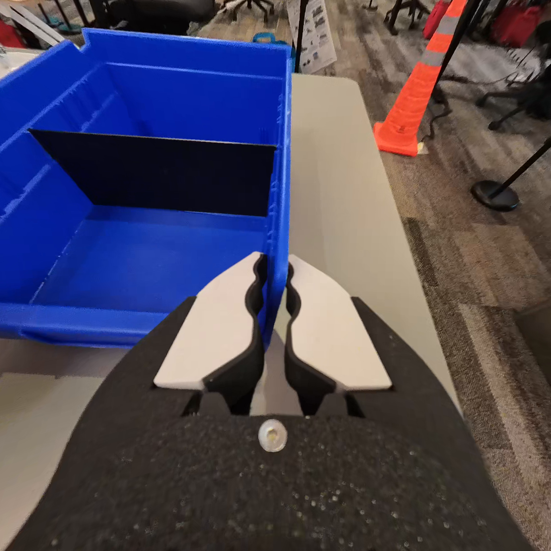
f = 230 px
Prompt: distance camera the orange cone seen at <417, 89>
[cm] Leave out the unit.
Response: 131.9

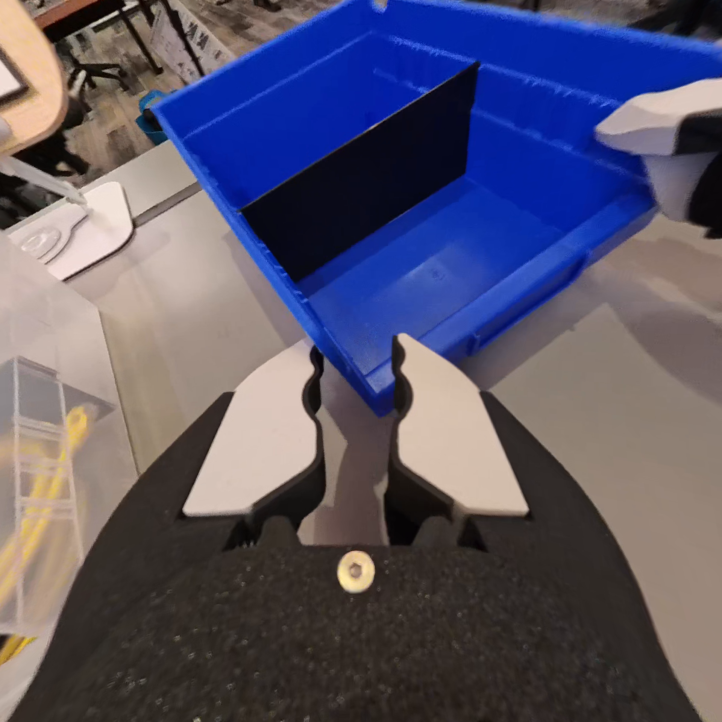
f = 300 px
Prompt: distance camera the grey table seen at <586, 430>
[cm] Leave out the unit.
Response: 16.6

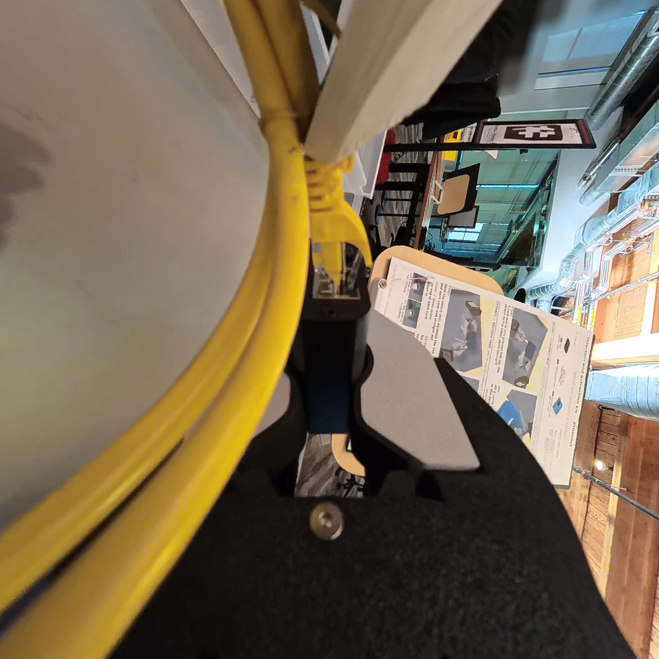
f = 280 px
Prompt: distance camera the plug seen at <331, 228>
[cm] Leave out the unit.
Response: 6.7

